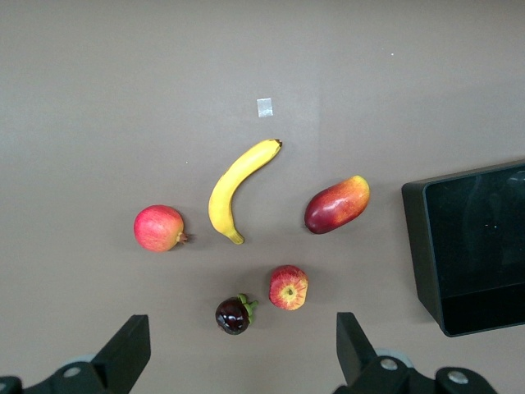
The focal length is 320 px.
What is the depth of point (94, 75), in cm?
53.2
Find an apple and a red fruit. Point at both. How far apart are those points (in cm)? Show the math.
Apple: at (289, 281), depth ≈ 50.8 cm
Red fruit: at (336, 205), depth ≈ 49.5 cm
Difference in the image plane ≈ 14.1 cm
Depth difference = 50.8 - 49.5 = 1.3 cm
Distance = √(difference in the image plane² + depth difference²) = √(14.1² + 1.3²) = 14.2 cm
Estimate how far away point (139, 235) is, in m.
0.503
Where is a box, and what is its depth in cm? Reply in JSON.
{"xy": [465, 217], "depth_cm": 55.1}
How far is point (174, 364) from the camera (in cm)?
59.2
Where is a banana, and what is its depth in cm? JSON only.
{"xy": [263, 151], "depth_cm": 51.2}
